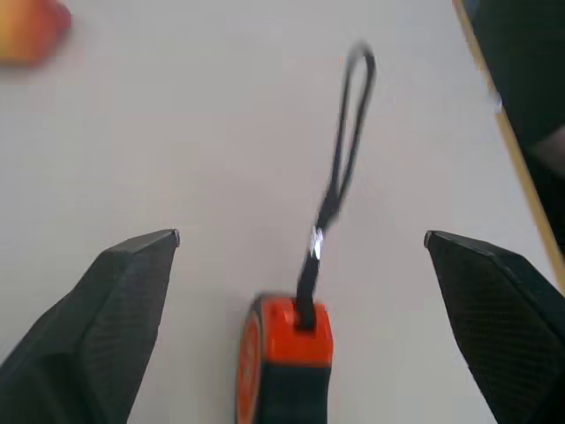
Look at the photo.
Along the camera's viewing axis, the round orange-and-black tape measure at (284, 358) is 12.4 cm out.
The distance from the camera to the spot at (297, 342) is 12.8 cm.
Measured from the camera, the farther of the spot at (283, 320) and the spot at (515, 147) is the spot at (515, 147).
